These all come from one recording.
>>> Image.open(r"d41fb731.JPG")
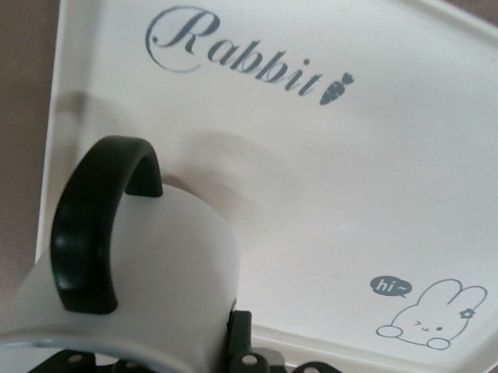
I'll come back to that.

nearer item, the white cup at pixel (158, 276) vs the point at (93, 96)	white cup at pixel (158, 276)
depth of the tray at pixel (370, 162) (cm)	18
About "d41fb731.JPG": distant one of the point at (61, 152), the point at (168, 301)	point at (61, 152)
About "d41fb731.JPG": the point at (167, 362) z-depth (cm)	10
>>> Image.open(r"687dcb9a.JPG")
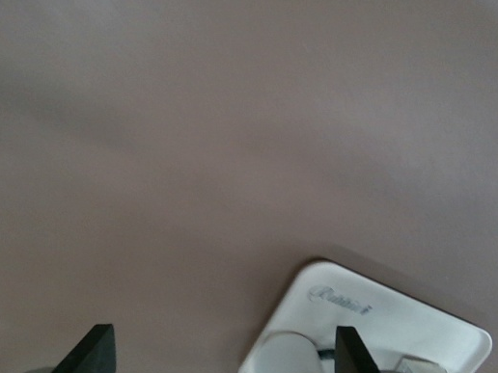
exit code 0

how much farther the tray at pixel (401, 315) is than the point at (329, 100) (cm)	8
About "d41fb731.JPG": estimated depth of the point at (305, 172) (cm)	18
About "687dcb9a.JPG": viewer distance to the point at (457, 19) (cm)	38
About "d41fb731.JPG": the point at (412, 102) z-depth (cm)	17
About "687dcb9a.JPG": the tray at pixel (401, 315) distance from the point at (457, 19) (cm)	35
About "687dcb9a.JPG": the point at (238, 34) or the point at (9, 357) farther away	point at (9, 357)
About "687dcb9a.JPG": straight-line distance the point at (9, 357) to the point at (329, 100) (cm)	50
